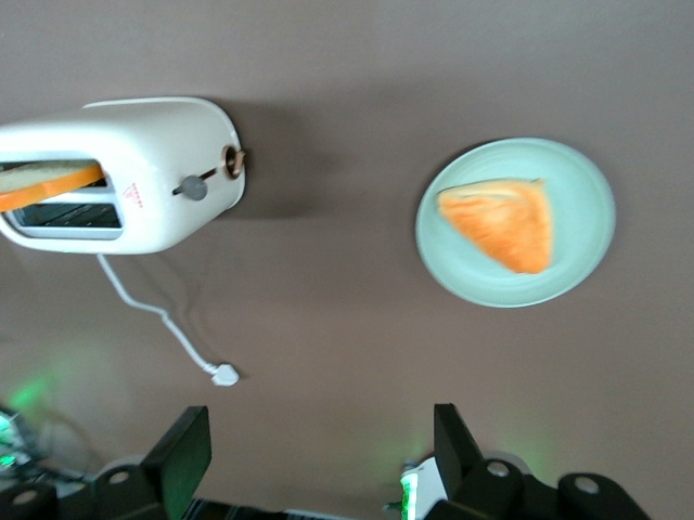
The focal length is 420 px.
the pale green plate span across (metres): 0.208
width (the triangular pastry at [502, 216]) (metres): 0.100
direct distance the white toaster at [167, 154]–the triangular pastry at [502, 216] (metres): 0.330
